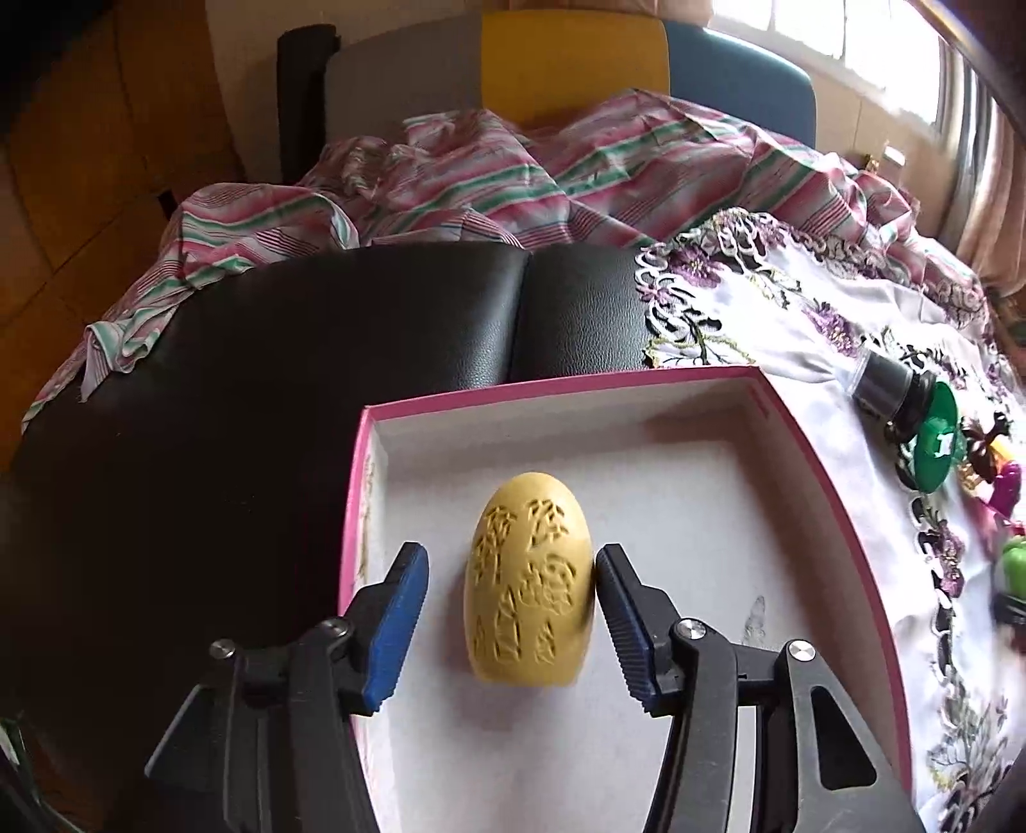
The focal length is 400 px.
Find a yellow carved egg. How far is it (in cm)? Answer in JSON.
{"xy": [529, 565], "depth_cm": 10.6}
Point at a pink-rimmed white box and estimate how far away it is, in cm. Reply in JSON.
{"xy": [692, 466], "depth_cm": 16.4}
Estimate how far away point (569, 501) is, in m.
0.119
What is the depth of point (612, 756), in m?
0.099
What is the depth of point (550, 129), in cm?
52.6
